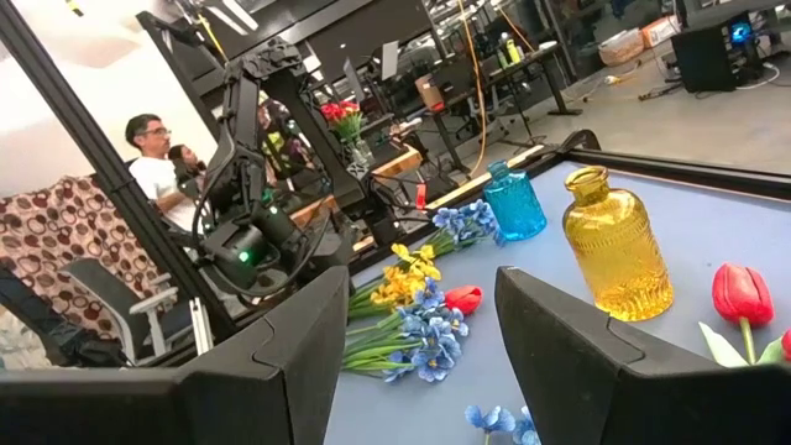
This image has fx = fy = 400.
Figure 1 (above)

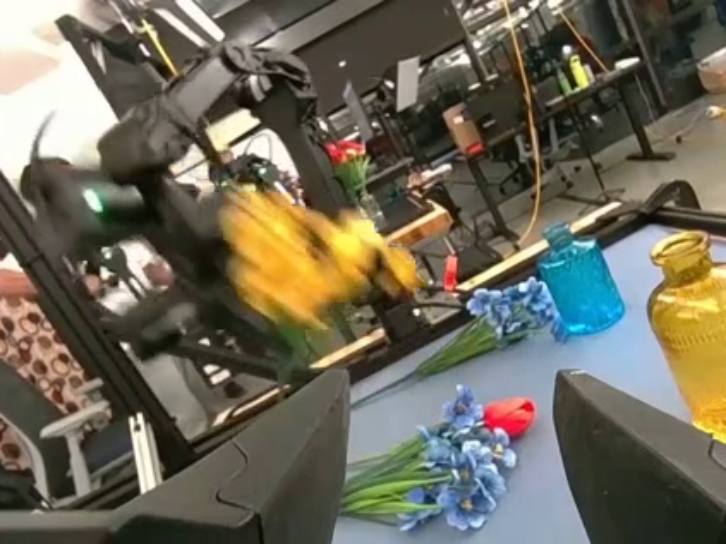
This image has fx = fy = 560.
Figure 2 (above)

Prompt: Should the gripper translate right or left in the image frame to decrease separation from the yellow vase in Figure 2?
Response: right

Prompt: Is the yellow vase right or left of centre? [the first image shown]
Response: right

